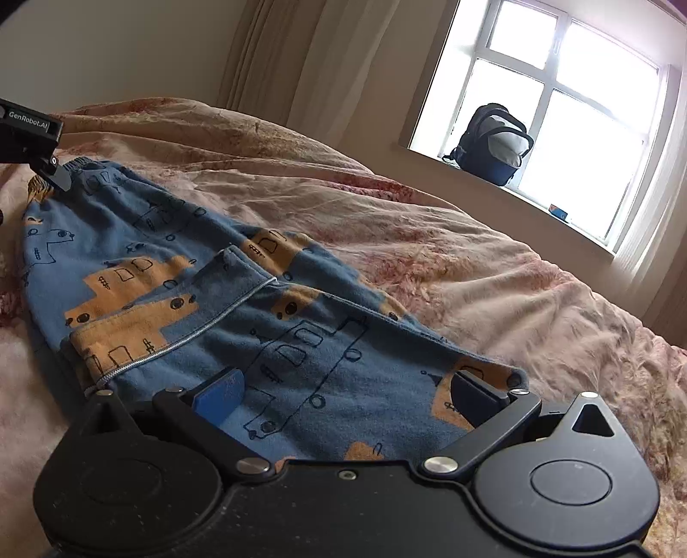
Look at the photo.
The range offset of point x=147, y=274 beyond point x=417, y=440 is 39 millimeters.
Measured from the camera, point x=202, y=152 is 406 millimeters away.
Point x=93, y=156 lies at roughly 344 millimeters from the camera.
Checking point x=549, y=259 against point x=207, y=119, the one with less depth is point x=207, y=119.
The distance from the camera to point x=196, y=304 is 170 millimeters.
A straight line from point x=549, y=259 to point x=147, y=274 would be 1647 millimeters long.
